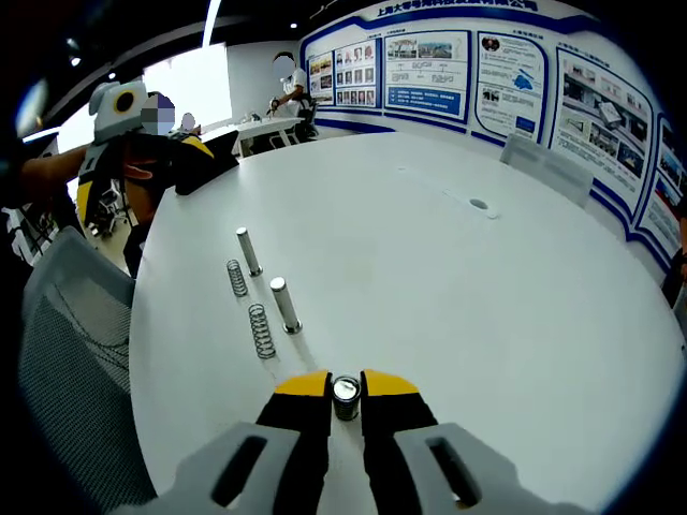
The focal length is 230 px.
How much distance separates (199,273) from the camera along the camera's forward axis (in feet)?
0.81

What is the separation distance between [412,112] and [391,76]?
57.5 centimetres

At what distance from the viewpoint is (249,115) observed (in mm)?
2692

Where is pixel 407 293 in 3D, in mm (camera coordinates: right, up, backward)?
(60, -28, -221)

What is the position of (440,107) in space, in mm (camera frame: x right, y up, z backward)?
(950, 1611, -1756)

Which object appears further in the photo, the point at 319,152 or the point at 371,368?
the point at 319,152

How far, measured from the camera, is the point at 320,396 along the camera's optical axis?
0.251 ft

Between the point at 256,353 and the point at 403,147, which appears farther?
the point at 403,147

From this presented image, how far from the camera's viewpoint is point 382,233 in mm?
299

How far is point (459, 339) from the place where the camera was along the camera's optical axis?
177 millimetres

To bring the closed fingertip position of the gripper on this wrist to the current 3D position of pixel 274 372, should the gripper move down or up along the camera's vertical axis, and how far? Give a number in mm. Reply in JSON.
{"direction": "down", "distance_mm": 24}

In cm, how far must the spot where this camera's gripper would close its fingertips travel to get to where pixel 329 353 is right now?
5.3

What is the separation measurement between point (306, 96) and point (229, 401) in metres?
2.99

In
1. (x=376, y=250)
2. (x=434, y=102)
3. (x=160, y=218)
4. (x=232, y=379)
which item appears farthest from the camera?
(x=434, y=102)

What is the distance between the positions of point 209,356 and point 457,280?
264mm

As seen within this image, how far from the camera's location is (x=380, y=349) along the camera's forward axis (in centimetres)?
17.6

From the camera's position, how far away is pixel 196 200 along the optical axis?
1.428 feet

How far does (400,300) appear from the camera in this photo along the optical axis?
0.21m

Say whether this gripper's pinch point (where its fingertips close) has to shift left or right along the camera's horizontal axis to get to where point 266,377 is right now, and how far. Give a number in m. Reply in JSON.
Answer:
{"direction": "left", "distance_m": 0.068}

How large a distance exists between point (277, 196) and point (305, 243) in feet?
0.56

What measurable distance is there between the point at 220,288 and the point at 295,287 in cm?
9.1

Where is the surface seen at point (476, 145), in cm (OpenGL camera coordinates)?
(122.4, 114.7, -168.4)

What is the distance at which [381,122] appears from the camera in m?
2.53

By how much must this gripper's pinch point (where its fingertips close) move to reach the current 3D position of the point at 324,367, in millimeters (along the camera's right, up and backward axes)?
(-22, -18, -39)

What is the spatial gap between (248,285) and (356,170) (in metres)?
0.39

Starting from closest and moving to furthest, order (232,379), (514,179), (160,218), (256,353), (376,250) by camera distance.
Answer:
(232,379)
(256,353)
(376,250)
(160,218)
(514,179)

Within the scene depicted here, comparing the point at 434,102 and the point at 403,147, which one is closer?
the point at 403,147
